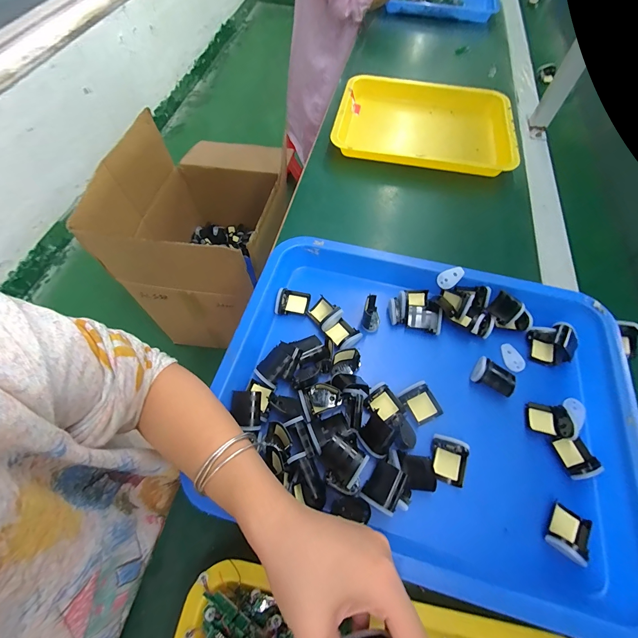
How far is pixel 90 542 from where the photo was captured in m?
0.220

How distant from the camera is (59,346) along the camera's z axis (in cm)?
21.1

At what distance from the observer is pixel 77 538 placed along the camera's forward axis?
0.209 m

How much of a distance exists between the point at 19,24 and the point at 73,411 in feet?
5.770

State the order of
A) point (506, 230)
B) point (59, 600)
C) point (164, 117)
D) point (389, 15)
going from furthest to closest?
point (164, 117) → point (389, 15) → point (506, 230) → point (59, 600)

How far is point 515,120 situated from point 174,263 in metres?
0.781

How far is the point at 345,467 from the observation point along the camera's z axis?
0.995ft

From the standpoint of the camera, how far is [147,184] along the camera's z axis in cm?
93.6

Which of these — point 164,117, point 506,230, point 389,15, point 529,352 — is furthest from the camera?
point 164,117

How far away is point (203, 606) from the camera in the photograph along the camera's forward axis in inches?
9.99

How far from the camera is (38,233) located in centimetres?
129.9

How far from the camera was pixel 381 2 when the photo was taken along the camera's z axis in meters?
0.811

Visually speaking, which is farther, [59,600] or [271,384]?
[271,384]

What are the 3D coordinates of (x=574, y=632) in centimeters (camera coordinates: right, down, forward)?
(19.8, 24.3, 24.0)

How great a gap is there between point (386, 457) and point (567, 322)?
285mm

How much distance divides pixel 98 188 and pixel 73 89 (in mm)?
1025

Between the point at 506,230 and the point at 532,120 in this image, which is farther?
the point at 532,120

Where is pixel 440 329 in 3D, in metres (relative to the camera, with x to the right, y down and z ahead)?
(0.155, 0.013, 0.395)

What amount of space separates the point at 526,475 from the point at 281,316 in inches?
12.85

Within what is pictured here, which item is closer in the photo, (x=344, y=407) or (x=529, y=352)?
(x=344, y=407)

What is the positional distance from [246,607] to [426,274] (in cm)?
39.9

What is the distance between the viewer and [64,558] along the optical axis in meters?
0.199

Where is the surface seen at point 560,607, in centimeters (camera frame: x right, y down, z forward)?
(19.4, 23.3, 25.0)
